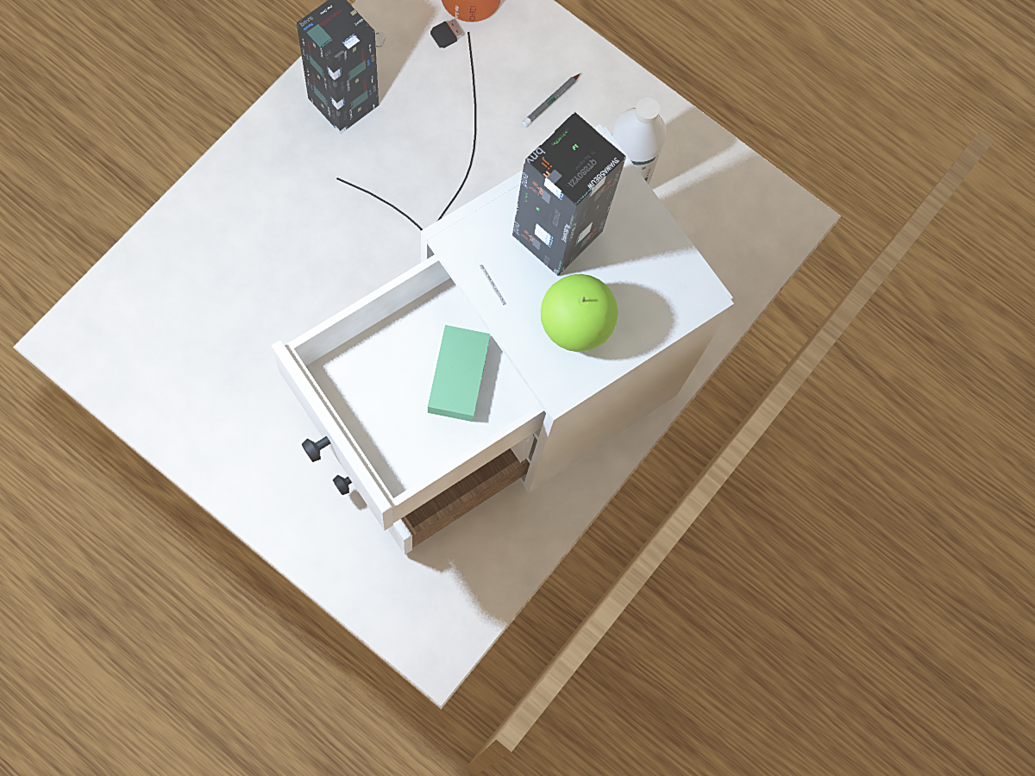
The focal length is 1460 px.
Question: How far is the box at (339, 63) from where the picture was taken?
Answer: roughly 1.86 m

Question: How far are the block at (458, 373) and the box at (339, 63) from each other?
Answer: roughly 0.47 m

Question: checking depth order, the surface at (703, 11) or the block at (458, 373) nearer the camera?
Answer: the block at (458, 373)

